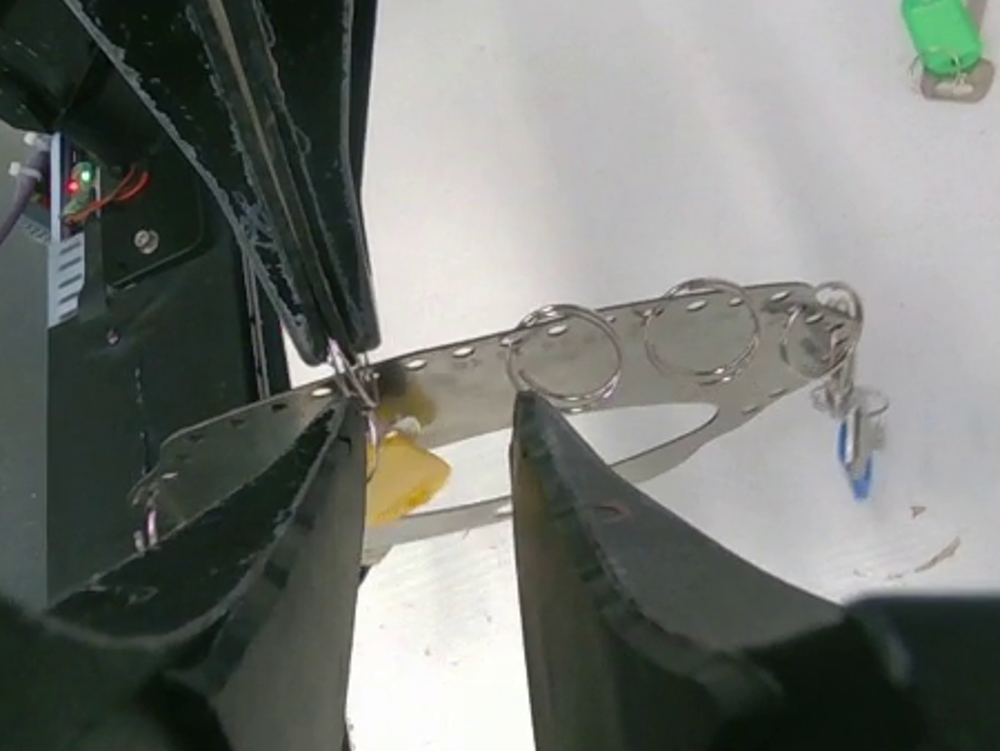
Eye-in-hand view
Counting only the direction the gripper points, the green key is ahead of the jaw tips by 9.9 inches.
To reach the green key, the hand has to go right.
